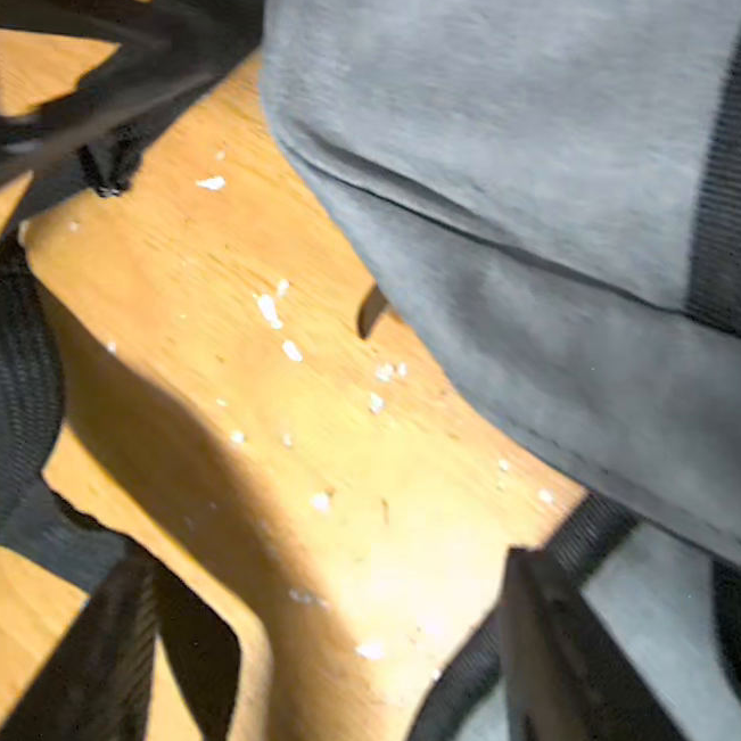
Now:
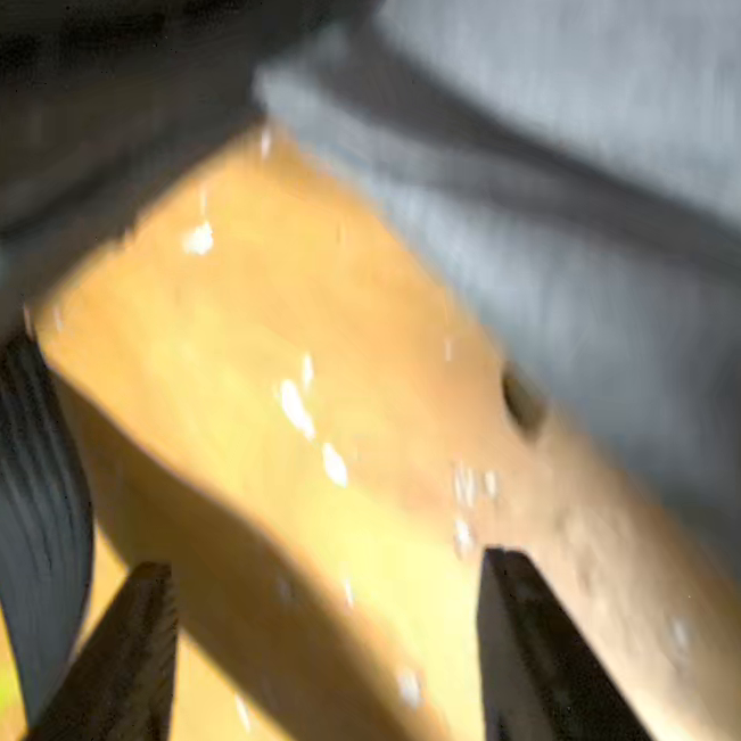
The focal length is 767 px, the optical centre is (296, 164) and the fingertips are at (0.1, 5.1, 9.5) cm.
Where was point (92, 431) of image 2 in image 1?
[66, 328]
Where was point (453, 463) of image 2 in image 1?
[377, 356]
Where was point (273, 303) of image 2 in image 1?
[262, 237]
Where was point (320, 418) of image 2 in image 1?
[286, 318]
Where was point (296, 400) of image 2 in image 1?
[270, 305]
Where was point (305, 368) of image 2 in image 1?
[281, 285]
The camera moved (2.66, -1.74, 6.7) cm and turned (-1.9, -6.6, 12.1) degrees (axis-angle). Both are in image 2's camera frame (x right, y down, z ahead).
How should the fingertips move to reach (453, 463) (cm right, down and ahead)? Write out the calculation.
In image 1: (377, 356)
Lens distortion: small
Corrected for the turn = (377, 356) rotated by (1.9, 6.6, -12.1) degrees = (503, 302)
Shift in y = 302 - 463 = -161 px
Pixels from centre = 302 - 164 = 138 px
Depth = (focal length * move down - pixels from centre * move ahead) / shift = (767 * (-1.74) - 138 * 6.7) / (-161) = (-1334.58 - 924.6) / (-161) = -2259.18 / (-161) = 14.0 cm
Right of the camera ~ 2.9 cm
Down from the camera ~ 5.1 cm
Offset = (right, down, depth) - fingertips = (2.9, 5.1, 14.0) - (0.1, 5.1, 9.5) = (2.8, 0.0, 4.5) cm
Between the fingers? no
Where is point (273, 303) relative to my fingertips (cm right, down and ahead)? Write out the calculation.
In image 1: (262, 237)
Lens distortion: small
Corrected for the turn = (262, 237) rotated by (1.9, 6.6, -12.1) degrees = (363, 208)
Shift in y = 208 - 303 = -95 px
Pixels from centre = 208 - 164 = 44 px
Depth = (focal length * move down - pixels from centre * move ahead) / shift = (767 * (-1.74) - 44 * 6.7) / (-95) = (-1334.58 - 294.8) / (-95) = -1629.38 / (-95) = 17.2 cm
Right of the camera ~ -0.5 cm
Down from the camera ~ 2.9 cm
Offset = (right, down, depth) - fingertips = (-0.5, 2.9, 17.2) - (0.1, 5.1, 9.5) = (-0.6, -2.2, 7.7) cm
Between the fingers? no
